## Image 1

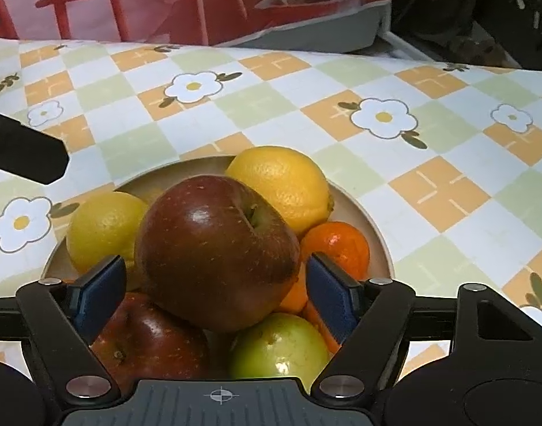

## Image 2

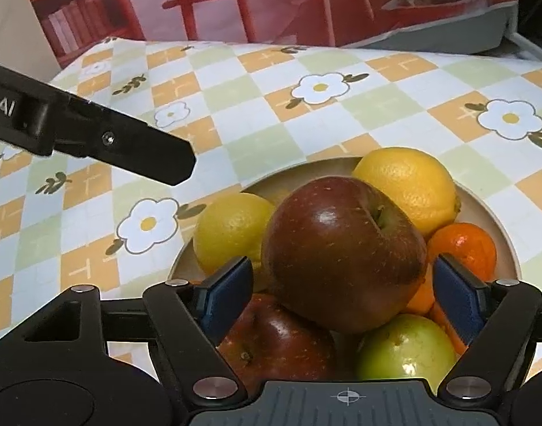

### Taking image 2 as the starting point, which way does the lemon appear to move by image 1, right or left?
Left

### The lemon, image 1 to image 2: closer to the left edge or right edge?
Right edge

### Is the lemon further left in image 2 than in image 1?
No

